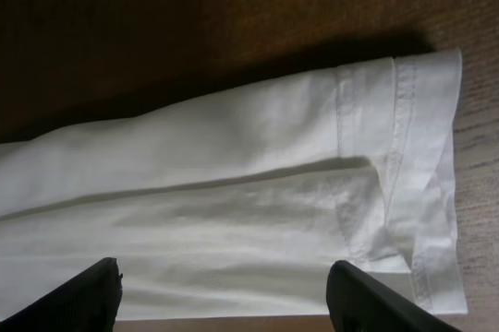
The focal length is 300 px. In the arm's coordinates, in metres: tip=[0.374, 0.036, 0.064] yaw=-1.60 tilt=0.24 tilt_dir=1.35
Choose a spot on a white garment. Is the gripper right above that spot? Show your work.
White garment: at (280, 176)
Spot straight below the gripper: (252, 192)
Offset right in the picture: about 0.013 m
Offset up in the picture: about 0.009 m
Picture right, in the arm's axes = (cos(yaw), sin(yaw)) = (cos(-1.60), sin(-1.60)) = (-0.029, -1.000)
Picture up, in the arm's axes = (-sin(yaw), cos(yaw)) = (1.000, -0.029)
Move = offset right * picture right + offset up * picture up = 0.013 * (-0.029, -1.000) + 0.009 * (1.000, -0.029) = (0.009, -0.013) m
Target = tip + move = (0.374, 0.036) + (0.009, -0.013) = (0.383, 0.023) m
Distance to move = sqrt(0.009^2 + (-0.013)^2) = 0.016 m
Lined up (within 0.02 m)? 0.016 < 0.02, so yes
